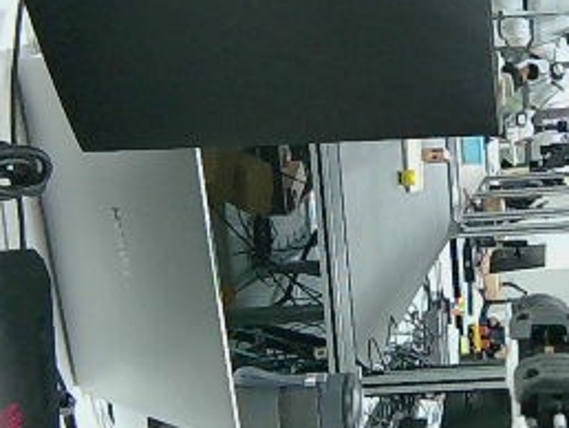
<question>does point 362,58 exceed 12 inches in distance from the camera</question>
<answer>yep</answer>
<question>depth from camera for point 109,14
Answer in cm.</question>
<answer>72.9 centimetres</answer>
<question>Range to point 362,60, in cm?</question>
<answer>69.3 centimetres</answer>
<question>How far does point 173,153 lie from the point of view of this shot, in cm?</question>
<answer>84.3 centimetres</answer>
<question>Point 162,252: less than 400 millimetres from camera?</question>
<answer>nope</answer>
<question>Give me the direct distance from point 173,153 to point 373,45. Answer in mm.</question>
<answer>226 millimetres</answer>
